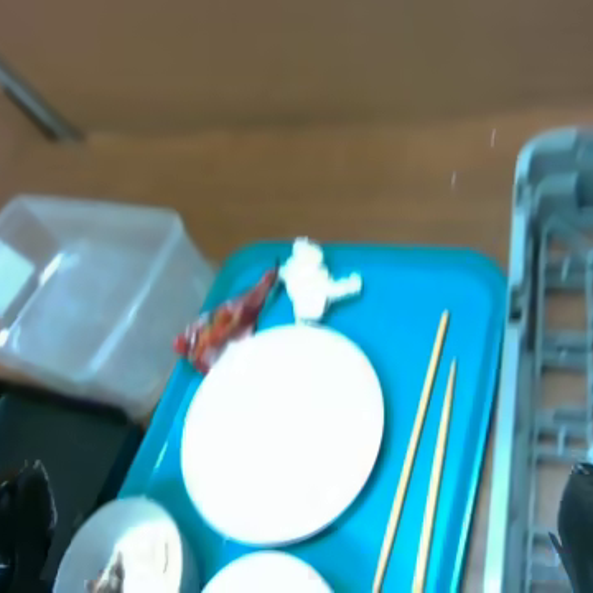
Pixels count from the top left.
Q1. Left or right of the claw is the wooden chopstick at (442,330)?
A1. right

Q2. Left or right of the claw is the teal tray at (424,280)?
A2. right

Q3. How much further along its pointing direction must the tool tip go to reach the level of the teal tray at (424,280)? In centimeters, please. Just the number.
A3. 38.2

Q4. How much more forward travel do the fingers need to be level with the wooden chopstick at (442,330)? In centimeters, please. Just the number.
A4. 32.8

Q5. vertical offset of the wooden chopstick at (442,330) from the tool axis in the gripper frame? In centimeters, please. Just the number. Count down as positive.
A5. 14.4

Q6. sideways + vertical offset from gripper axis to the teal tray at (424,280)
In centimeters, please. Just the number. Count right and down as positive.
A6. (10.8, 12.2)

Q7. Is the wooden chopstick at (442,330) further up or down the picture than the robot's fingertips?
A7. up

